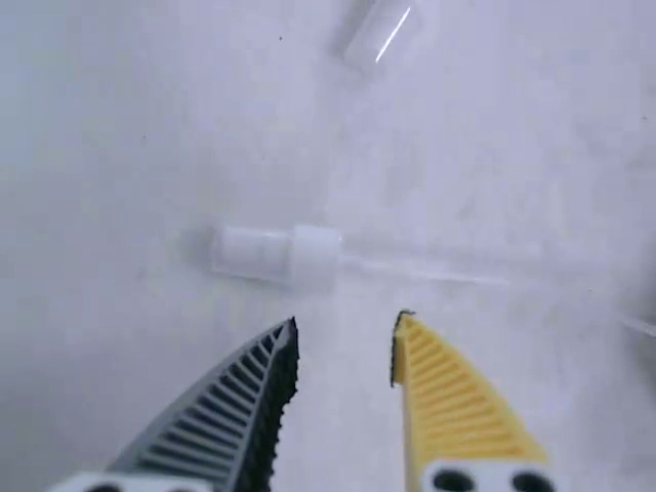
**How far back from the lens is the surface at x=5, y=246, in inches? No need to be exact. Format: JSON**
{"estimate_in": 7}

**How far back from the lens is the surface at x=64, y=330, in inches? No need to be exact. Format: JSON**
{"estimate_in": 7}

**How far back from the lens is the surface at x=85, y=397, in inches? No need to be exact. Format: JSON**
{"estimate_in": 7}

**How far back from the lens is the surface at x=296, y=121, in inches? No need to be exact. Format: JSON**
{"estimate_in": 8}

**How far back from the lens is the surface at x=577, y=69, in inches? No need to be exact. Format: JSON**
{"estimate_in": 8}

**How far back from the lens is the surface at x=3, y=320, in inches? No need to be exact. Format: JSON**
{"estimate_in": 7}

